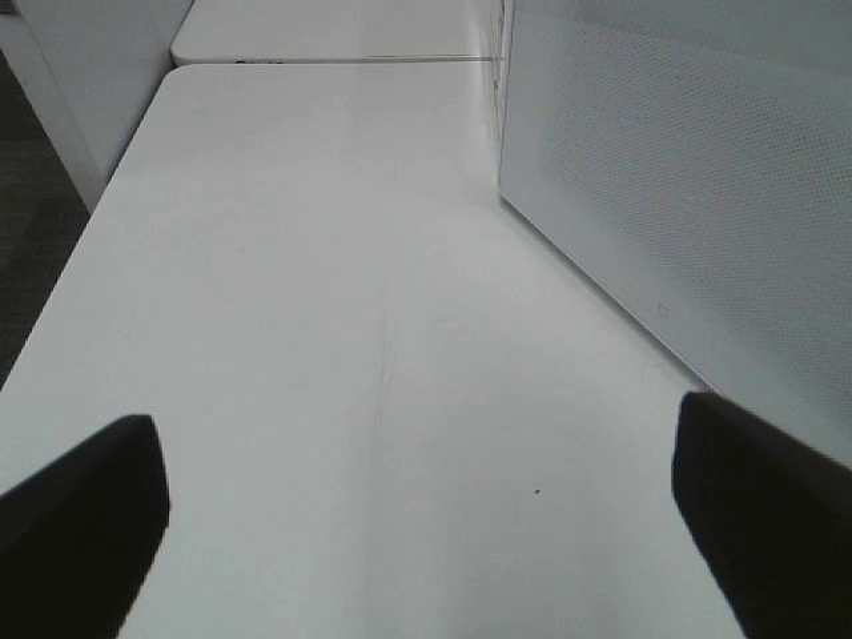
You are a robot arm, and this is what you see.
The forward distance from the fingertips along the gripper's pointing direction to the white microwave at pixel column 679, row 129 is 257 millimetres.
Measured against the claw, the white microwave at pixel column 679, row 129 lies right.
